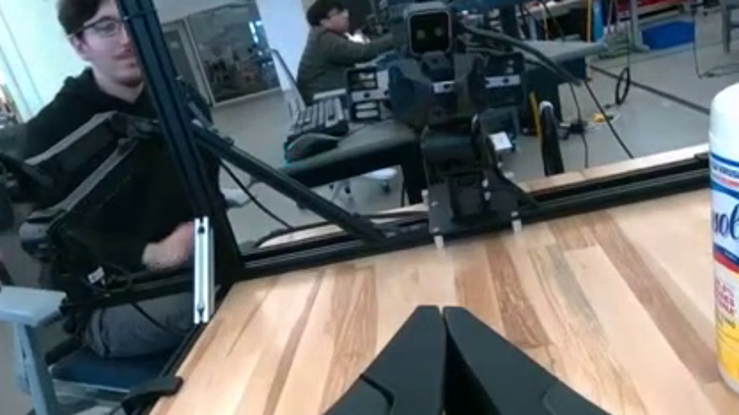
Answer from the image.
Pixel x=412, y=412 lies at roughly 2.6 in from the camera.
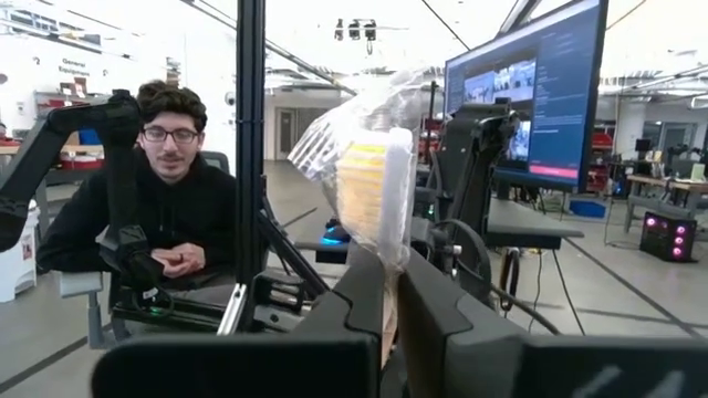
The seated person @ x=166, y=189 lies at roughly 38.4 in from the camera.
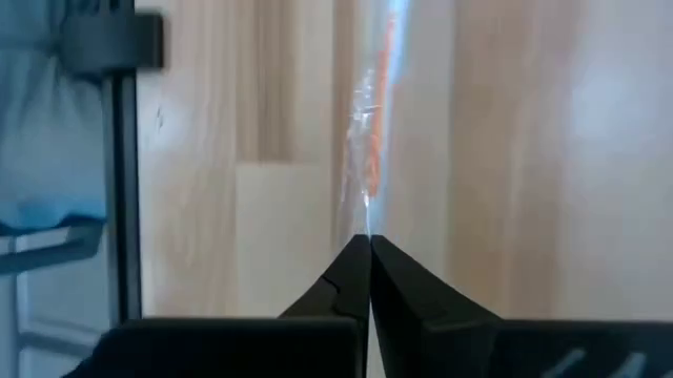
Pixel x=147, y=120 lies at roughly 6.3 in from the camera.
